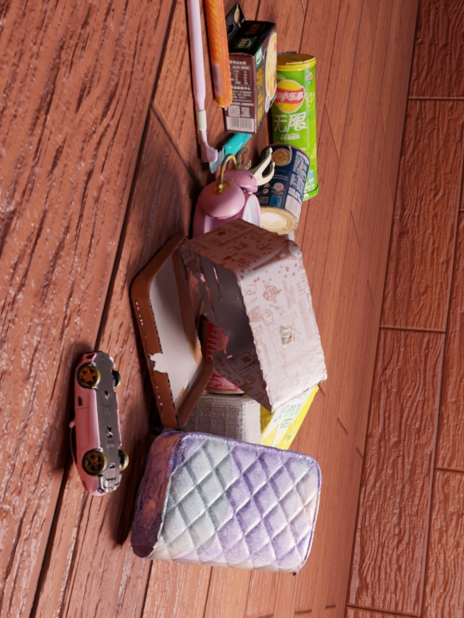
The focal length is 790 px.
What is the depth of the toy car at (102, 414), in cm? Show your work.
Edges: (89, 351), (106, 494)
Physical size across the line of sight ~ 12.2 cm
Apparent size = sqrt((106 - 89)**2 + (494 - 351)**2) = 144 px
Distance from the camera = focal length * physical size / apparent size = 790 * 12.2 / 144 = 66.9 cm
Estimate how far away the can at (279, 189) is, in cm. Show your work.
Edges: (288, 145), (273, 232)
Physical size across the line of sight ~ 12.7 cm
Apparent size = sqrt((288 - 273)**2 + (232 - 145)**2) = 88 px
Distance from the camera = focal length * physical size / apparent size = 790 * 12.7 / 88 = 114.0 cm
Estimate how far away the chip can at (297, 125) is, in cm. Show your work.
Edges: (301, 53), (303, 199)
Physical size across the line of sight ~ 22.4 cm
Apparent size = sqrt((303 - 301)**2 + (199 - 53)**2) = 146 px
Distance from the camera = focal length * physical size / apparent size = 790 * 22.4 / 146 = 121.2 cm
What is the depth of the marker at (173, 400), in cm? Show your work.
Edges: (166, 372), (166, 428)
Physical size across the line of sight ~ 6.3 cm
Apparent size = 428 - 372 = 56 px
Distance from the camera = focal length * physical size / apparent size = 790 * 6.3 / 56 = 88.9 cm
